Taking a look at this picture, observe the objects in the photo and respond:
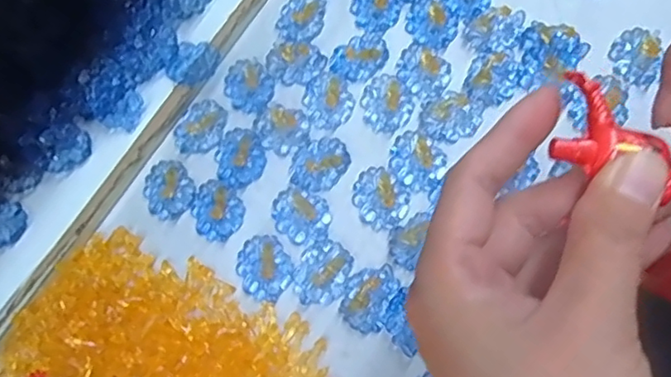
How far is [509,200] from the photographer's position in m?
0.188

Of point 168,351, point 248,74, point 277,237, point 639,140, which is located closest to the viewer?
point 639,140

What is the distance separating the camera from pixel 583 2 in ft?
1.223

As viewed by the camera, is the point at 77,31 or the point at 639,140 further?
the point at 77,31

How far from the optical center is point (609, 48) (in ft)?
1.171

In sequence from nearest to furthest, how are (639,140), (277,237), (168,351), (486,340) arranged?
(486,340) < (639,140) < (168,351) < (277,237)

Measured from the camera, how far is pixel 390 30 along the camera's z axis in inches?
14.81

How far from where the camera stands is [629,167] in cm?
15.7

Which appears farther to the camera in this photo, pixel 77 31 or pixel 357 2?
pixel 357 2

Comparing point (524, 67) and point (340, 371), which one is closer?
point (340, 371)

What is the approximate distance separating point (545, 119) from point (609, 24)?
227 millimetres

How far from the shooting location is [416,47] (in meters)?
0.365

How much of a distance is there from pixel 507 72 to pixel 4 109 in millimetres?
297

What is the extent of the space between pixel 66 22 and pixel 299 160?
0.162 meters

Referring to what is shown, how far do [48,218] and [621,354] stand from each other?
1.010 feet

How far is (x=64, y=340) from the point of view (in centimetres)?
31.1

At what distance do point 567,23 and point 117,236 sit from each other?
30.5 cm

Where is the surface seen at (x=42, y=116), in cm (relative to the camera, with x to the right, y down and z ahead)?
(-17.1, -4.2, 33.3)

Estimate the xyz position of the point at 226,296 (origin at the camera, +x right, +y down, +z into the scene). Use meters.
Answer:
(-0.062, 0.061, 0.324)

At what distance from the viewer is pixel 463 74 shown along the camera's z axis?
0.360 meters

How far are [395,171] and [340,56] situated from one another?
0.084 metres

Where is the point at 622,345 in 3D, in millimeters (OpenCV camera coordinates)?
(67, 37, 136)

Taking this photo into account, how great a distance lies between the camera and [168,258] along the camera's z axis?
0.336m
